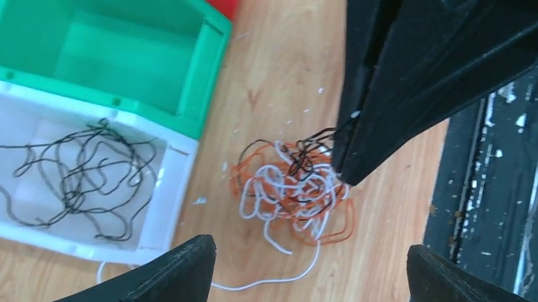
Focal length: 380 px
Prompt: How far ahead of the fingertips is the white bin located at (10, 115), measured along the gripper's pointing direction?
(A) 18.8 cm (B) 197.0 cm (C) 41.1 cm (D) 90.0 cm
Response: (A) 18.8 cm

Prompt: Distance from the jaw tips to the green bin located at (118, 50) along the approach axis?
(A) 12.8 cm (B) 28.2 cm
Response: (B) 28.2 cm

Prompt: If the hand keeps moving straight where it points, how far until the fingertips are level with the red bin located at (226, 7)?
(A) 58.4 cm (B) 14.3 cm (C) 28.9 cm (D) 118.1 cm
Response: (C) 28.9 cm

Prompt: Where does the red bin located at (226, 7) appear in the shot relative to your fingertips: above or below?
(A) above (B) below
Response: (A) above

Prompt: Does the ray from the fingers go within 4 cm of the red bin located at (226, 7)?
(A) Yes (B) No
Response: (B) No

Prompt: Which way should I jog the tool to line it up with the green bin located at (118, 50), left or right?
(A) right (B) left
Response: (B) left

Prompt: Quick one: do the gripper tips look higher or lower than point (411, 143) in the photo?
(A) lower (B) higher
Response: (A) lower

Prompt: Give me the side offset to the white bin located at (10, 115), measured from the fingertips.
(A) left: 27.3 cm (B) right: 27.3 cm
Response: (A) left: 27.3 cm

